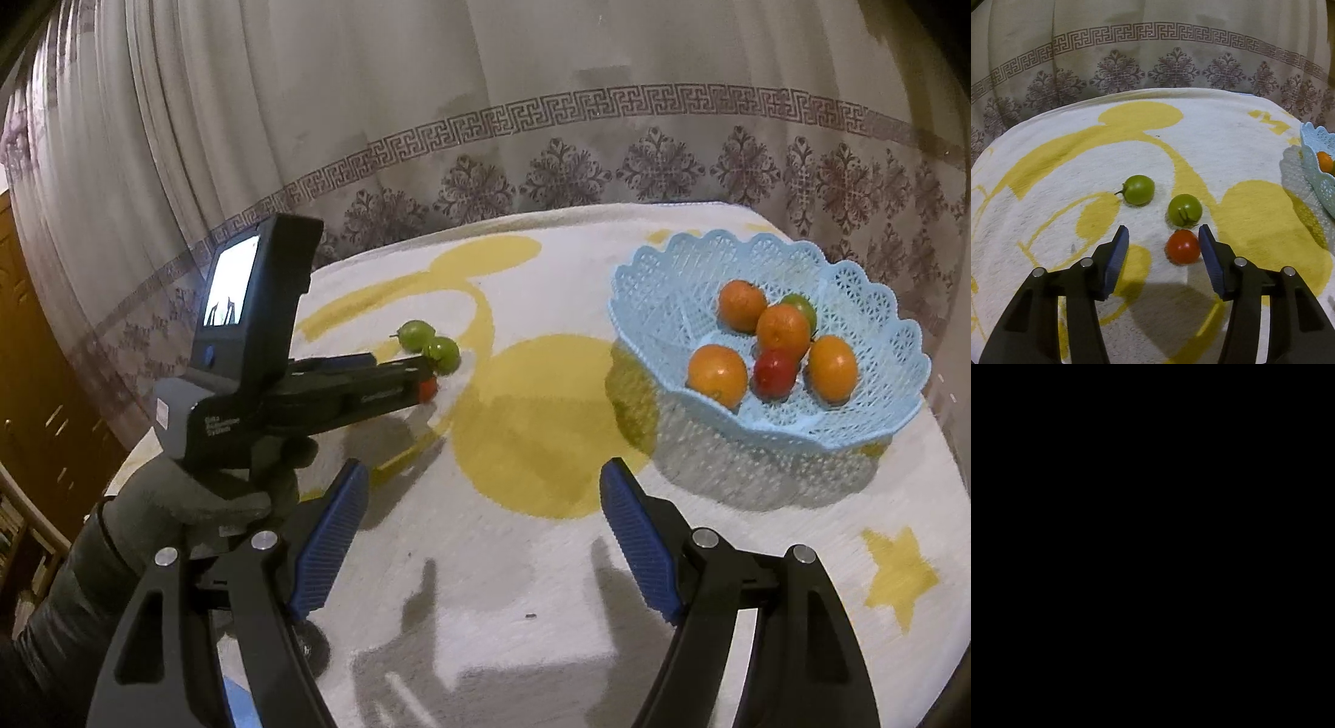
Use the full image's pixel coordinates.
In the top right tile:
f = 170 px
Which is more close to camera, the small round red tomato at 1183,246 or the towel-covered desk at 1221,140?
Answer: small round red tomato
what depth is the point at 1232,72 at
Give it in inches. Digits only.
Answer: 15.6
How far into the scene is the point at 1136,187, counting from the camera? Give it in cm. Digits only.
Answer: 15.5
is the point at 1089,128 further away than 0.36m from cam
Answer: no
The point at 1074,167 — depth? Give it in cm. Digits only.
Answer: 20.2
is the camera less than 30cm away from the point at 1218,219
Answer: yes
